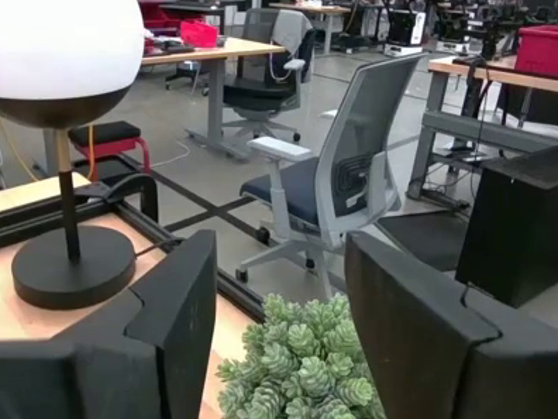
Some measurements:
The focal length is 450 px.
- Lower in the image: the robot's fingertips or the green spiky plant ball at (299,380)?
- In the image, the green spiky plant ball at (299,380) appears lower than the robot's fingertips.
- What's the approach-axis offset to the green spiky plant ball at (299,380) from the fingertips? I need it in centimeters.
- Something like 13.3cm.
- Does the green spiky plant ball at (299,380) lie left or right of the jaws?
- Easy: right.
